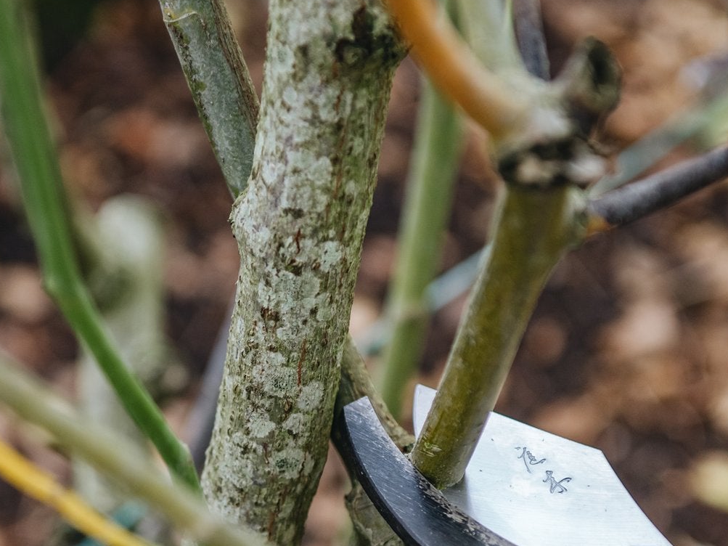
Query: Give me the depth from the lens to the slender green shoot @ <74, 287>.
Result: about 46.5cm
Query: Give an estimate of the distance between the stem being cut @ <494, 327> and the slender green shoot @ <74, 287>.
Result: about 12.8cm
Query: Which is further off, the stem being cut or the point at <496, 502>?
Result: the point at <496, 502>
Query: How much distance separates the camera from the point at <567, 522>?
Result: about 64.1cm
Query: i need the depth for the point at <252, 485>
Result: about 56.7cm
